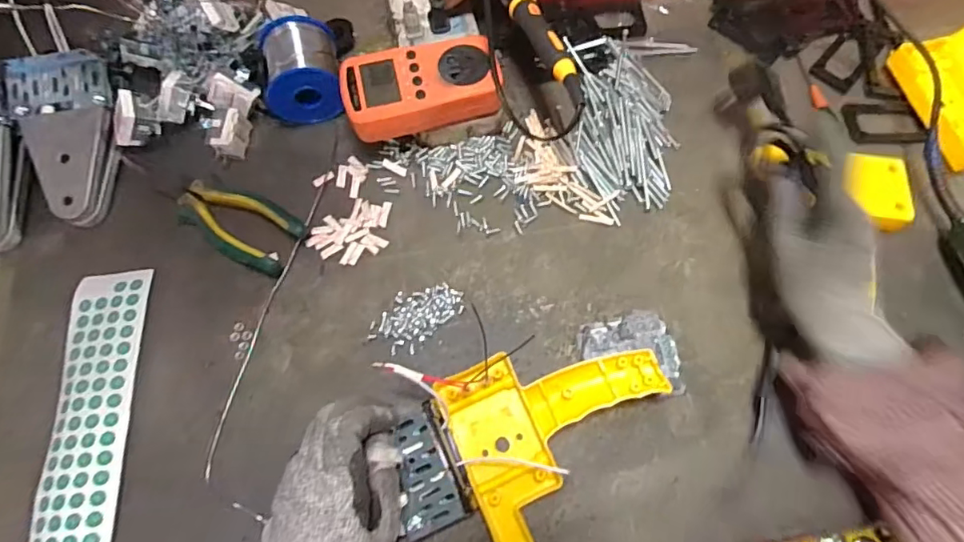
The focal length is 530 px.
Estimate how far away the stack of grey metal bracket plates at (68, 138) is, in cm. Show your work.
Edges: (52, 52), (87, 227)
Actual size ≈ 15.1 cm
Apparent size = √((87 - 52)² + (227 - 52)²) = 178 px
Depth = focal length × actual size / apparent size = 530 × 15.1 / 178 = 45.0 cm
